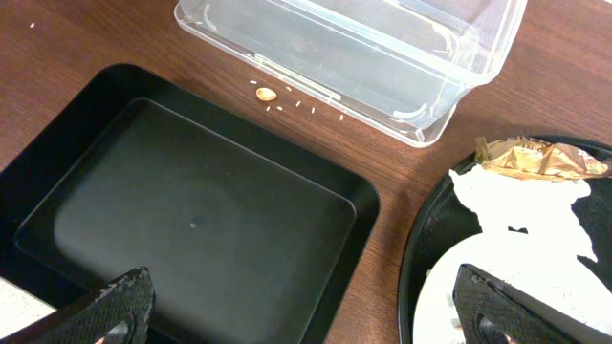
What is the fingertip distance to the white tissue? About 25.5 cm.
How much space is there between your fingertips and the small black tray near x=445, y=224? About 23.3 cm.
does the black rectangular tray near x=154, y=184 fall within 53 cm of gripper tips
Return a boolean. True
